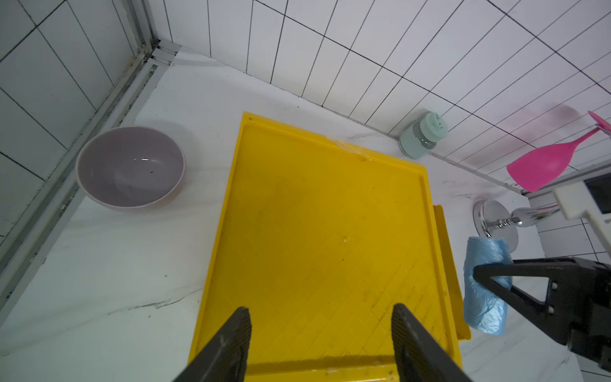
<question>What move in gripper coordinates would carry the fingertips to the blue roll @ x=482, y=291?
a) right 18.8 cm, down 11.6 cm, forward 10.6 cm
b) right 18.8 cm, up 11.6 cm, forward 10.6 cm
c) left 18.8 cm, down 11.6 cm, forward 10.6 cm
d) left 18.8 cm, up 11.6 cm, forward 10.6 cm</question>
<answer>a)</answer>
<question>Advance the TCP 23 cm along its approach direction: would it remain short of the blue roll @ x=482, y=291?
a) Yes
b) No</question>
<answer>b)</answer>
